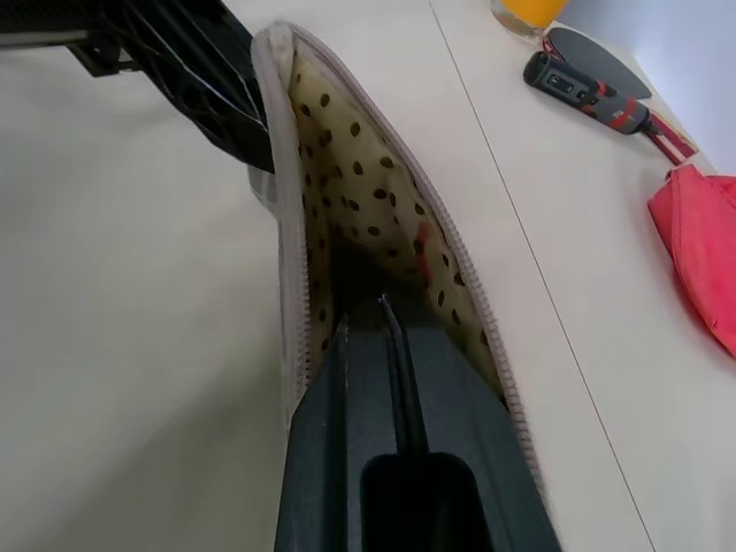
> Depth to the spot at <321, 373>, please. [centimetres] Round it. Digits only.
7
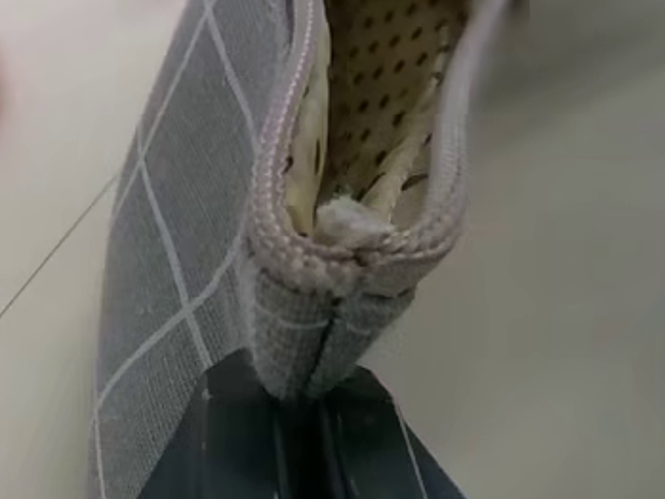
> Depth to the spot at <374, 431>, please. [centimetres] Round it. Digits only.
7
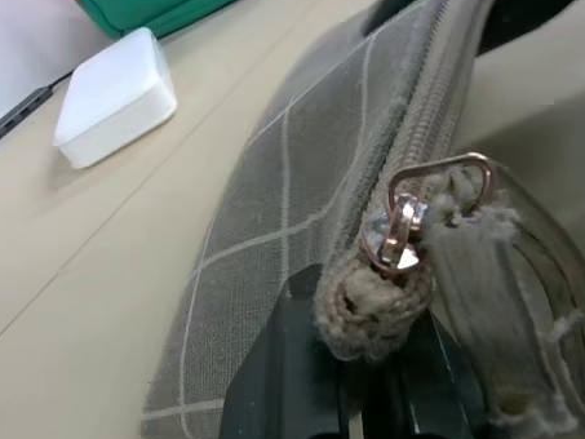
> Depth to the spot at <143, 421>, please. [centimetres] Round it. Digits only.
15
